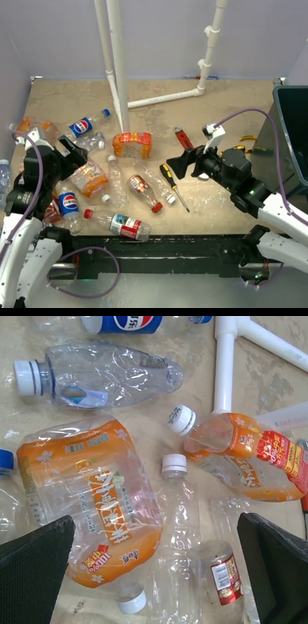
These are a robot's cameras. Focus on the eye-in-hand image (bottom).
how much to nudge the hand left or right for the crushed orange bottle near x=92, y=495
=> Left: 0.067 m.
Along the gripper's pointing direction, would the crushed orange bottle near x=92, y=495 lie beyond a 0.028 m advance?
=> Yes.
